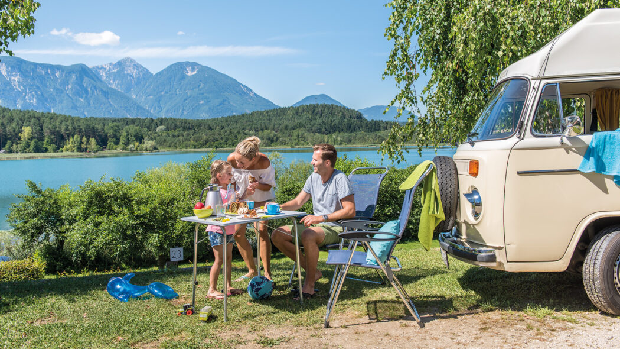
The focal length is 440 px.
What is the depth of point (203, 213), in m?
4.059
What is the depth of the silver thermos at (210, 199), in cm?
419.1
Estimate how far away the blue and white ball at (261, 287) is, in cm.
435.2
